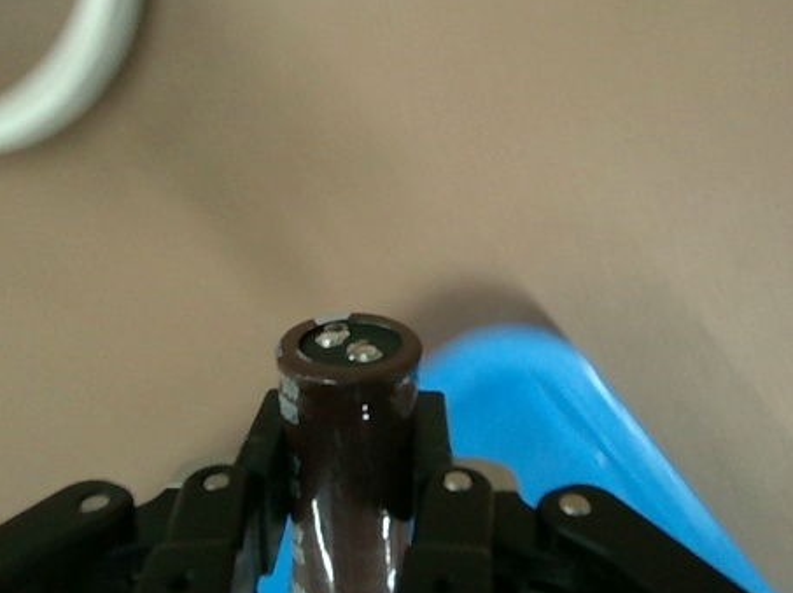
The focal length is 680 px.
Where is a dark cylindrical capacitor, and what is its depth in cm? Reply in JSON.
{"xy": [349, 369], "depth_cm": 12.6}
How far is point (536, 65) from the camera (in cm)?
25.5
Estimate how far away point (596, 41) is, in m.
0.252
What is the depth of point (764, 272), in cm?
26.1
